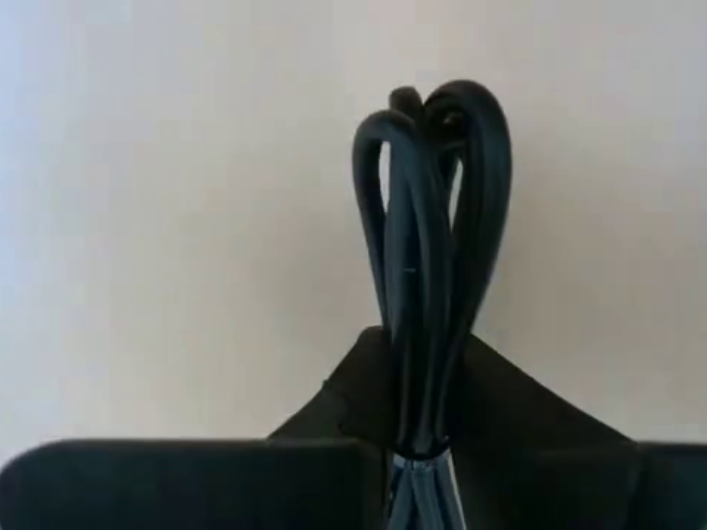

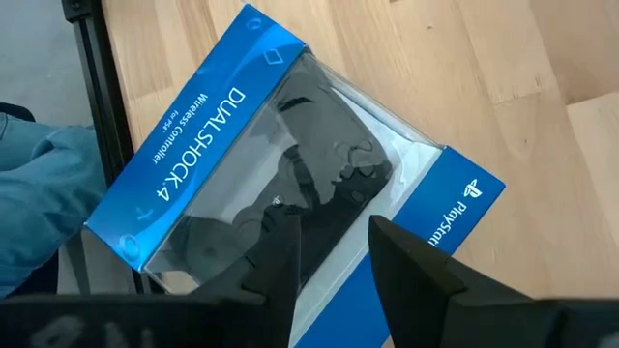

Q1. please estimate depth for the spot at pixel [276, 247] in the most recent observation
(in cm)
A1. 7.7

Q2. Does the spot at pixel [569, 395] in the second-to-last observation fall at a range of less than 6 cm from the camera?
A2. no

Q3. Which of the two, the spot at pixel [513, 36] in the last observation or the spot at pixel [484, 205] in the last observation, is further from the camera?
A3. spot at pixel [513, 36] in the last observation

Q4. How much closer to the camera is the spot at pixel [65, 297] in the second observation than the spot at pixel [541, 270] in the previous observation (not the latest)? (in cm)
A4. 8.6

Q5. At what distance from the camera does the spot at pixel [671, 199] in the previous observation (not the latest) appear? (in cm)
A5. 10.9

